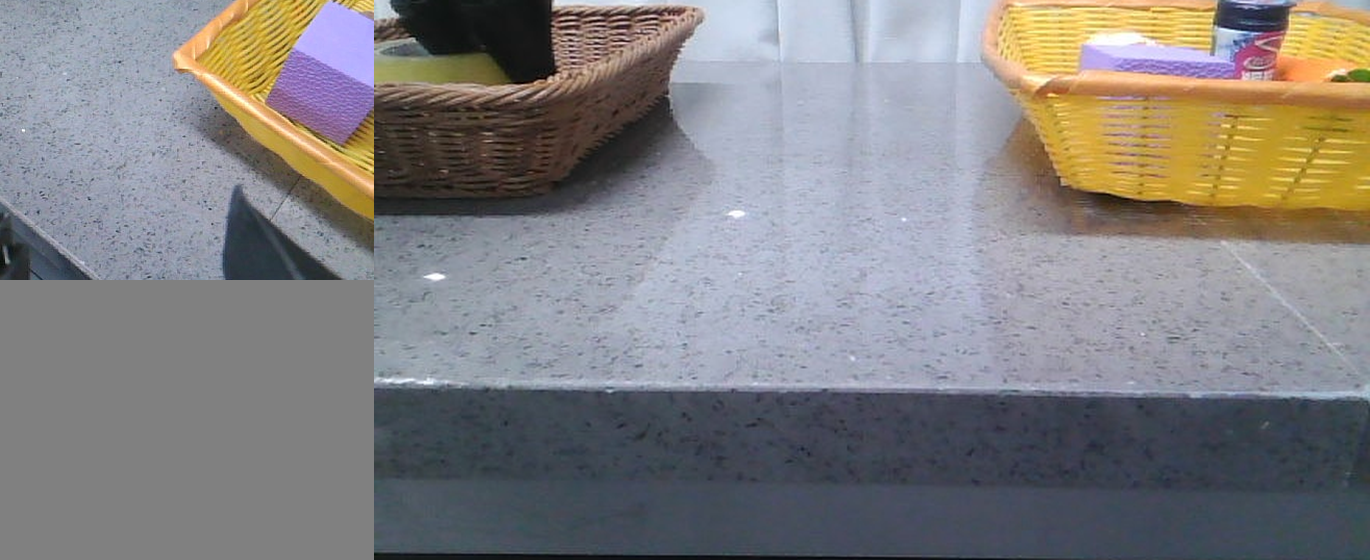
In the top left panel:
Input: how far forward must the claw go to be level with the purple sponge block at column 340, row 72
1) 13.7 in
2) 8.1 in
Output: 2
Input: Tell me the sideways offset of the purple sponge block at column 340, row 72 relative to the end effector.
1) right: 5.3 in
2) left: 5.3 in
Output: 1
